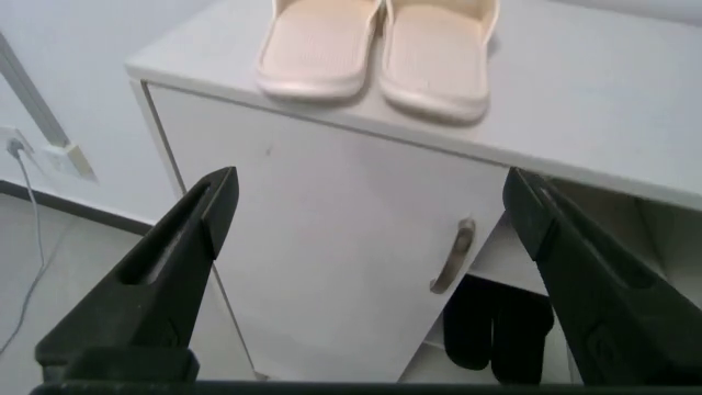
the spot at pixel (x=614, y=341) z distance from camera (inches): 3
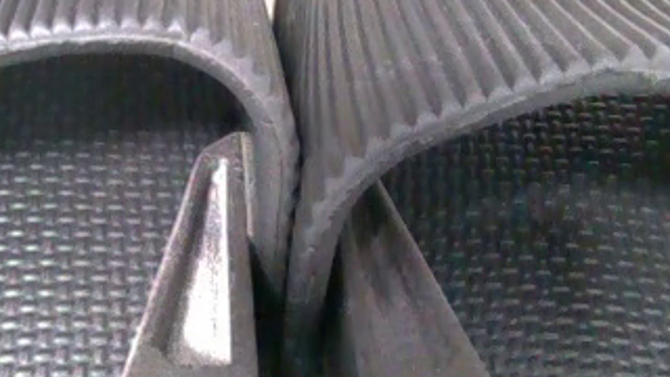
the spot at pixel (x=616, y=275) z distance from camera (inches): 5
